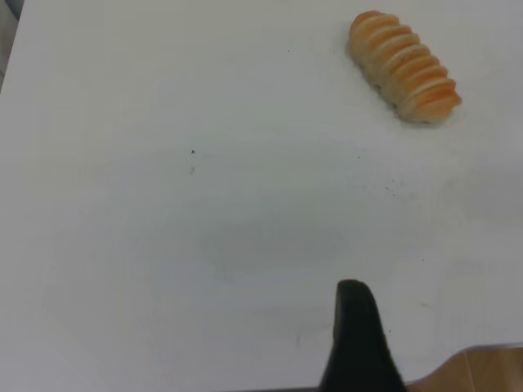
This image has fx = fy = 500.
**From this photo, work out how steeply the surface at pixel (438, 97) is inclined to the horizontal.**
16°

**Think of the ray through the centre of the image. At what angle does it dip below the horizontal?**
63°

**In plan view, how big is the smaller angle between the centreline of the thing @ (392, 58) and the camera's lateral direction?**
63°

